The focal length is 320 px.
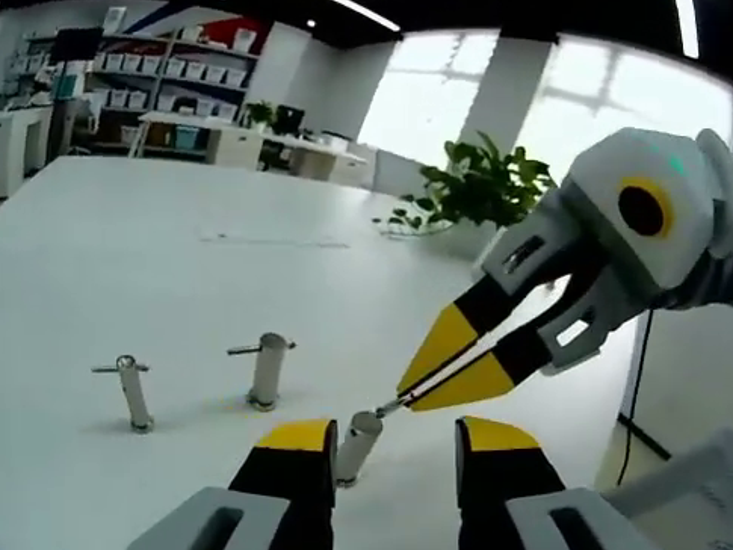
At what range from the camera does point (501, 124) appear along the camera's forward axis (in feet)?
8.35

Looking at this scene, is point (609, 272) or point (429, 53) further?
point (429, 53)

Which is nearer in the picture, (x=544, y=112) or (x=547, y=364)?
(x=547, y=364)

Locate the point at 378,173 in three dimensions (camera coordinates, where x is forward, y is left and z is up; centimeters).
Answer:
(144.5, -5.3, 47.6)

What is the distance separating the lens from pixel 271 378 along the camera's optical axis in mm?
222

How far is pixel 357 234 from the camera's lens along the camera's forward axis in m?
0.74

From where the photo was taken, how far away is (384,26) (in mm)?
3798

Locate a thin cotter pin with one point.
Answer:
(387,404)

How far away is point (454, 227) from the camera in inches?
34.04

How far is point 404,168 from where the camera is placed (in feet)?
5.03

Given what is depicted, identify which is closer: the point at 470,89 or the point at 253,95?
the point at 470,89

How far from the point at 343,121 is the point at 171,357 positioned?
5052 mm

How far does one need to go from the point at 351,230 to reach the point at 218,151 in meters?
2.34

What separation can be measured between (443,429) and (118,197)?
68.2 cm

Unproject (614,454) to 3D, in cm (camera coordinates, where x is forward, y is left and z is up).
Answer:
(124.7, -144.5, -106.4)

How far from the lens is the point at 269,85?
14.737ft

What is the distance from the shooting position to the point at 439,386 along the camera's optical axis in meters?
0.14

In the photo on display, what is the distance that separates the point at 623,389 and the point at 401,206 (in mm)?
1080
